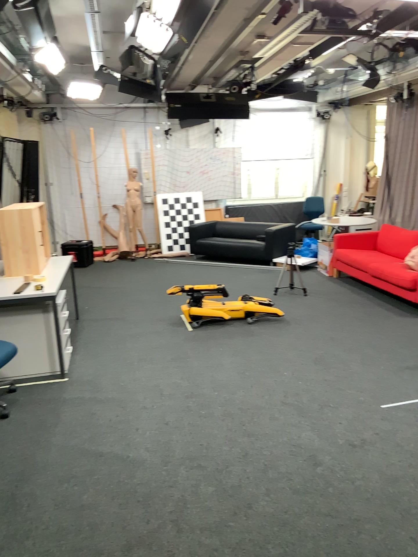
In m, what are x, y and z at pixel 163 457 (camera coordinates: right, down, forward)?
(-0.26, 1.06, 2.66)

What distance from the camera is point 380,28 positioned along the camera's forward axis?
3.66 metres

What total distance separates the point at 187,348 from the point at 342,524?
7.72 ft

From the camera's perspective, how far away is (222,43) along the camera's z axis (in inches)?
181

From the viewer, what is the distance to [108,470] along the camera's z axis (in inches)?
101

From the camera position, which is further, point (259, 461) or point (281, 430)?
point (281, 430)

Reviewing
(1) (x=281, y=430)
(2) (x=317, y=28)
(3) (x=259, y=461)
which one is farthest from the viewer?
(2) (x=317, y=28)

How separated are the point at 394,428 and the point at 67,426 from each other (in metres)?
2.08

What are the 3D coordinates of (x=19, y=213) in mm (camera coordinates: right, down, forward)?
(-1669, -524, 4105)

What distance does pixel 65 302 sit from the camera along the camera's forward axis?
15.4 feet

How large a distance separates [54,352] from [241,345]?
165 cm

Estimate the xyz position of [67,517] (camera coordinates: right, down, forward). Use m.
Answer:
(-0.67, 1.18, 2.22)

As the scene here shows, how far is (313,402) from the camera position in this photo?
322cm

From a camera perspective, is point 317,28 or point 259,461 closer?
point 259,461

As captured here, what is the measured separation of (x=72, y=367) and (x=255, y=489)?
2.11 m

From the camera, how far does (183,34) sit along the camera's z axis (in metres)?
4.09

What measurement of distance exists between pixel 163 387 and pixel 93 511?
1.31 metres

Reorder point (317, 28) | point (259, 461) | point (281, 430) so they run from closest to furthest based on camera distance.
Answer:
point (259, 461) → point (281, 430) → point (317, 28)

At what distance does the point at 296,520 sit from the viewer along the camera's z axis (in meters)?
2.16

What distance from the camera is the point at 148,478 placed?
97.5 inches

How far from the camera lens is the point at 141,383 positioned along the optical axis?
11.8 ft

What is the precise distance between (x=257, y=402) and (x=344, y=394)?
640 mm
